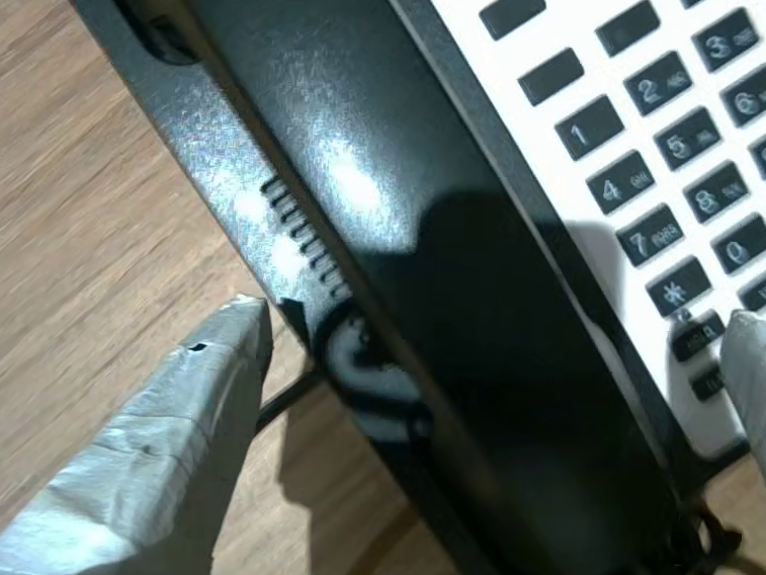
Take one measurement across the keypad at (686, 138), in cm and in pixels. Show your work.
Real size ≈ 1.4 cm
Edge pixels: (662, 154), (713, 122)
Size in pixels = sqrt((713 - 662)^2 + (154 - 122)^2) = 60 px
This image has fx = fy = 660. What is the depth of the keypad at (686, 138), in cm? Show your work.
Distance = focal length * real size / size in pixels = 660 * 1.4 / 60 = 15.4 cm
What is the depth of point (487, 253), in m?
0.127
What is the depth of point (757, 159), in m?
0.155
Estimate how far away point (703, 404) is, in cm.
16.6
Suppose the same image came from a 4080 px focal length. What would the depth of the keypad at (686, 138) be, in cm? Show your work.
Distance = focal length * real size / size in pixels = 4080 * 1.4 / 60 = 95.2 cm
